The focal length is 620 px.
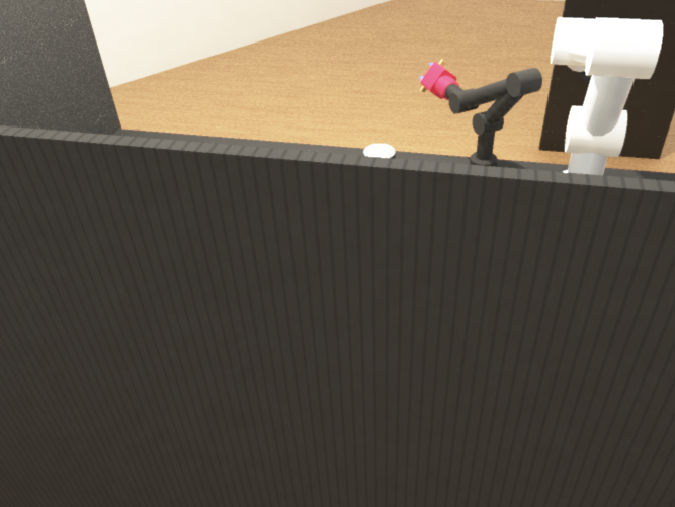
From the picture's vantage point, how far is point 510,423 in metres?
0.797

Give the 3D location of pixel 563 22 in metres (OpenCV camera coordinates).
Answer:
(0.531, -0.542, 1.445)

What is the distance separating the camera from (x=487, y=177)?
1.928 feet

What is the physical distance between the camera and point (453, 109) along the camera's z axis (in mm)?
1585

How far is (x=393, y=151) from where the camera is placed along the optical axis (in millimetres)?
1654

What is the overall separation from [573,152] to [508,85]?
0.216 meters

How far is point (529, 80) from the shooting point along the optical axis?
4.428 feet

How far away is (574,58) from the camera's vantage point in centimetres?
142.3

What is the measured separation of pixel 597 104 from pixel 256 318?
90.4cm

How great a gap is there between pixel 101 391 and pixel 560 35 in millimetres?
1241

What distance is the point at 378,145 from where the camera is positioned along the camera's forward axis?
5.524 feet

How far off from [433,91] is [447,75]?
0.056 meters

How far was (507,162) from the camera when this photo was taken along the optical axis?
5.414ft

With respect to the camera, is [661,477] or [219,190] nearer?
[219,190]

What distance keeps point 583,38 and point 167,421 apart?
3.706 feet

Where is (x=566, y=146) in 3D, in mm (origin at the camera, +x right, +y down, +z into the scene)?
(531, -249, 1422)

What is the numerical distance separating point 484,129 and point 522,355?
3.025 feet

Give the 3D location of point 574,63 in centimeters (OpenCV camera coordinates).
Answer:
(56.8, -45.7, 147.3)

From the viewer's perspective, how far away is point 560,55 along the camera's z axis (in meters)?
1.459
